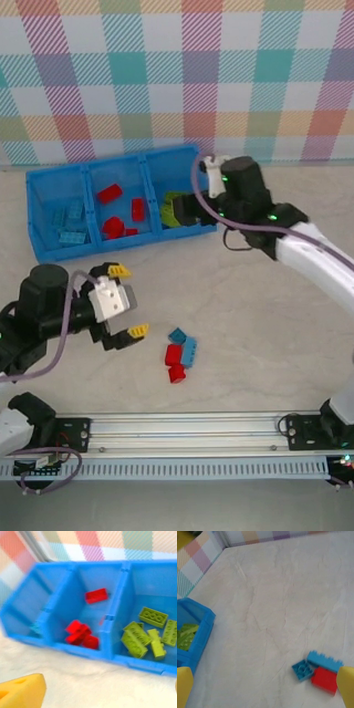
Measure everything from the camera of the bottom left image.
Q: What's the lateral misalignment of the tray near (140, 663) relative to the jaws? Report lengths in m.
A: right 0.061 metres
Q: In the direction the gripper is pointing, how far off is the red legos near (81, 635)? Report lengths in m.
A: 0.264 metres
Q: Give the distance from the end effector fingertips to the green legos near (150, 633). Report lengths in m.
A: 0.266 metres
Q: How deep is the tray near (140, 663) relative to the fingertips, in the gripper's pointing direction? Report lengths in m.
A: 0.159 metres
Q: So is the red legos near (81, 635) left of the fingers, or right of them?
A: left
